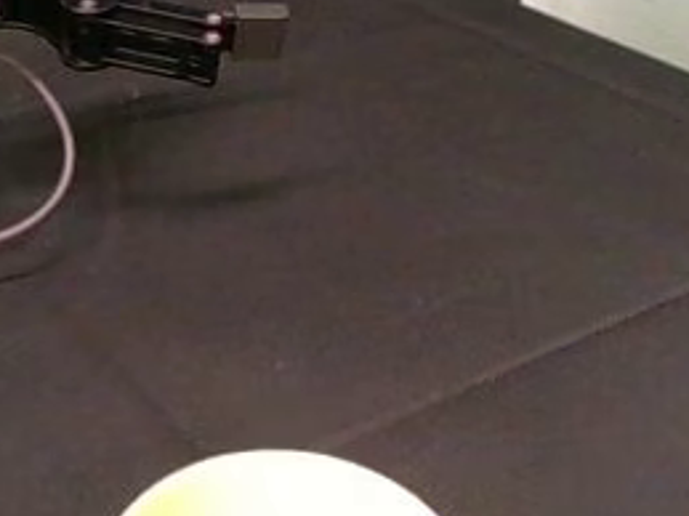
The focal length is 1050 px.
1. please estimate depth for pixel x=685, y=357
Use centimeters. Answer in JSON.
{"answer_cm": 35.4}
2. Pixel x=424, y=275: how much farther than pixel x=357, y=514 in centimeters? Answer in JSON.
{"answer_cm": 21.5}
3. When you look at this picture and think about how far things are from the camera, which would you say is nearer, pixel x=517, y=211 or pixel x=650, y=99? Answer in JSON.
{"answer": "pixel x=517, y=211"}
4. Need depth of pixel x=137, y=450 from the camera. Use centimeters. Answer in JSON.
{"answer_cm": 30.3}
